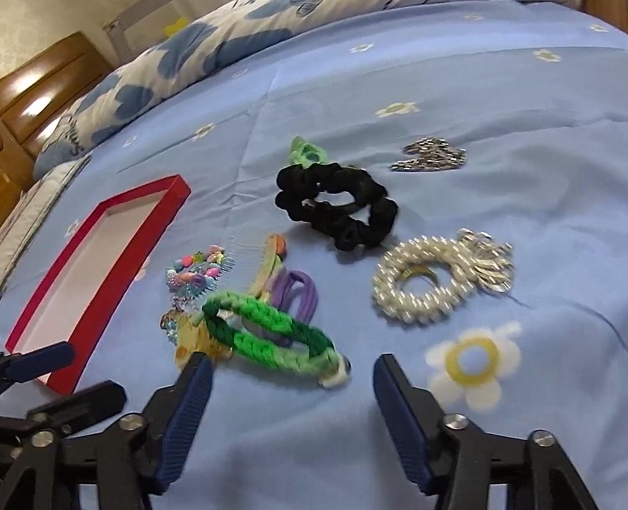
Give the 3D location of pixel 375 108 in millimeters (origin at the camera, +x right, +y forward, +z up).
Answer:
(74, 354, 174)

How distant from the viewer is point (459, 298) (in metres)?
0.164

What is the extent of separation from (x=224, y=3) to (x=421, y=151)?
5.097ft

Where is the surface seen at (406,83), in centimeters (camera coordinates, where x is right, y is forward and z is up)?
(12.4, 37.3, 22.5)

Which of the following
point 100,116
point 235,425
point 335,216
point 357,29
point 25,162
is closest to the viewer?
point 235,425

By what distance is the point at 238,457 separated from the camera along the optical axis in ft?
0.453

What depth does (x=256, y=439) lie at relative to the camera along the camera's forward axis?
14.3cm

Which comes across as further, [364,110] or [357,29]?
[357,29]

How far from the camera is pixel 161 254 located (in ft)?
1.021

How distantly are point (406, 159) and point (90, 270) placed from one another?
0.401 m

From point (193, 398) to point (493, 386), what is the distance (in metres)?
0.124

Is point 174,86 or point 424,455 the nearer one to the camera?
point 424,455

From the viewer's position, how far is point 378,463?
12.0cm

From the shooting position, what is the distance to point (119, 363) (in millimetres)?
224

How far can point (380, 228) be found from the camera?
0.682 feet

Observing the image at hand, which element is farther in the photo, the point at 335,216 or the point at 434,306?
the point at 335,216

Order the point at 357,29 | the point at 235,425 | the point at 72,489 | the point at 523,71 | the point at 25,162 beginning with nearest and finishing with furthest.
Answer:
the point at 72,489, the point at 235,425, the point at 523,71, the point at 357,29, the point at 25,162

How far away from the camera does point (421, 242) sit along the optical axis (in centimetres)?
19.3

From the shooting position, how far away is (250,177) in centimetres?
34.1

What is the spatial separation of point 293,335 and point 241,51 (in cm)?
86.0

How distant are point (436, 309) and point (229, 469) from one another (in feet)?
0.451

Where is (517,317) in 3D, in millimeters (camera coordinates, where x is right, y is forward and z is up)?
(102, 138, -29)

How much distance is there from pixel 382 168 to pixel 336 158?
54 mm
